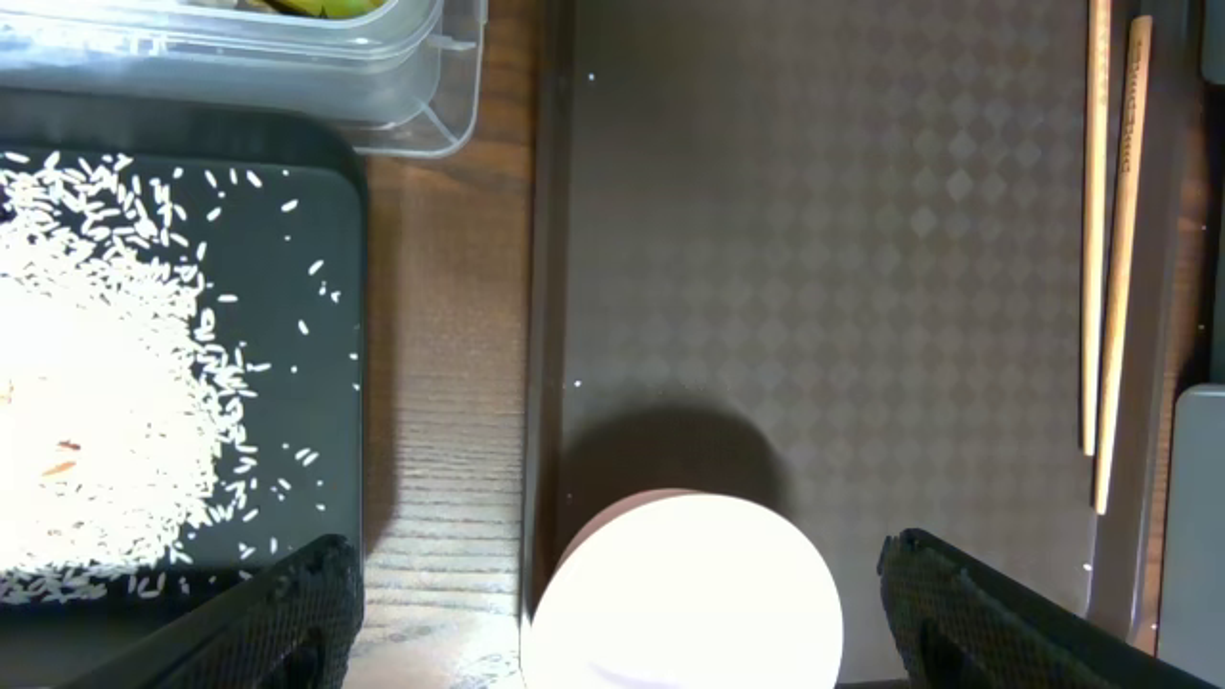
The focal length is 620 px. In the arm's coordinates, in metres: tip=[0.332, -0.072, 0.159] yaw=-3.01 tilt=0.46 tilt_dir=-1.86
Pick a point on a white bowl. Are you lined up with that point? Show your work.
White bowl: at (688, 594)
Where the gripper would land: (535, 412)
Gap right in the picture ≈ 0.052 m
Gap up in the picture ≈ -0.060 m
Picture right, in the arm's axes = (cos(yaw), sin(yaw)) = (cos(-3.01), sin(-3.01)) = (-0.991, -0.131)
Picture up, in the arm's axes = (-sin(yaw), cos(yaw)) = (0.131, -0.991)
Move = gap right × picture right + gap up × picture up = 0.052 × (-0.991, -0.131) + (-0.060) × (0.131, -0.991) = (-0.059, 0.053) m
New position = tip + move = (0.332, -0.072) + (-0.059, 0.053) = (0.273, -0.019) m
Length of the move = √((-0.059)² + 0.053²) = 0.079 m
Lined up (within 0.02 m)? 0.079 ≥ 0.02, so no
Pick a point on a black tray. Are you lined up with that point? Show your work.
Black tray: at (326, 364)
Where the gripper would land: (535, 412)
Gap right in the picture ≈ -0.081 m
Gap up in the picture ≈ 0.021 m
Picture right, in the arm's axes = (cos(yaw), sin(yaw)) = (cos(-3.01), sin(-3.01)) = (-0.991, -0.131)
Picture up, in the arm's axes = (-sin(yaw), cos(yaw)) = (0.131, -0.991)
Move = gap right × picture right + gap up × picture up = -0.081 × (-0.991, -0.131) + 0.021 × (0.131, -0.991) = (0.083, -0.010) m
New position = tip + move = (0.332, -0.072) + (0.083, -0.010) = (0.415, -0.082) m
Length of the move = √(0.083² + (-0.010)²) = 0.084 m
Lined up (within 0.02 m)? 0.084 ≥ 0.02, so no
